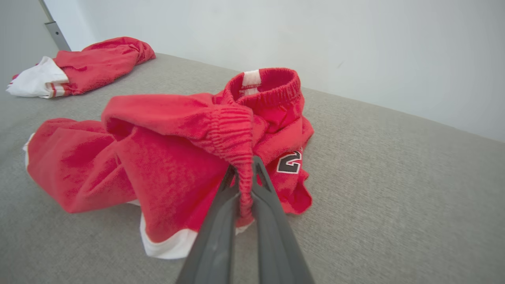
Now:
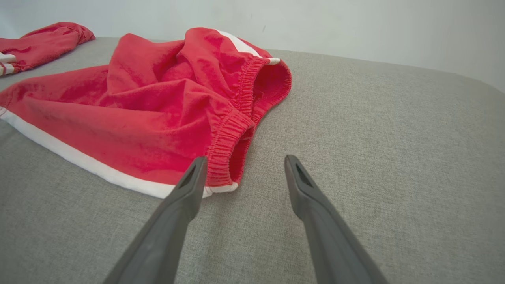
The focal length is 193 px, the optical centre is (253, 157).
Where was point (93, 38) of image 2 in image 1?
[153, 58]
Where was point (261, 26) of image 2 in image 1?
[338, 60]
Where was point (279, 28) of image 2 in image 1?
[360, 66]
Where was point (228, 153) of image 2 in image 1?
moved
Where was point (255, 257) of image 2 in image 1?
out of view
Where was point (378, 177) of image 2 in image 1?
out of view
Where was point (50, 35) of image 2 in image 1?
[109, 53]
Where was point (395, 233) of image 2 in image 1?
out of view
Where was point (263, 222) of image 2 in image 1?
out of view
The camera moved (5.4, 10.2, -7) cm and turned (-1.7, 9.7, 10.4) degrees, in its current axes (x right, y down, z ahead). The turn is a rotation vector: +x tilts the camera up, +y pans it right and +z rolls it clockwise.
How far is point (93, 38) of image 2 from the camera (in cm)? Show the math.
In image 1: (153, 58)
Lens distortion: too large to triangulate
Depth ≈ 45.9 cm
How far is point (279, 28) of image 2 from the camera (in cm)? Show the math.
In image 1: (360, 66)
Lens distortion: small
Corrected for the turn = (360, 66) rotated by (1.7, -9.7, -10.4) degrees = (305, 51)
Parallax in x = 305 − 279 = 26 px
Pixels from centre = 305 − 253 = 52 px
Depth = (focal length × move right − pixels from centre × move ahead) ÷ parallax = (193 × 5.4 − 52 × (-7)) ÷ 26 = (1042.2 − (-364)) ÷ 26 = 1406.2 ÷ 26 = 54.1 cm
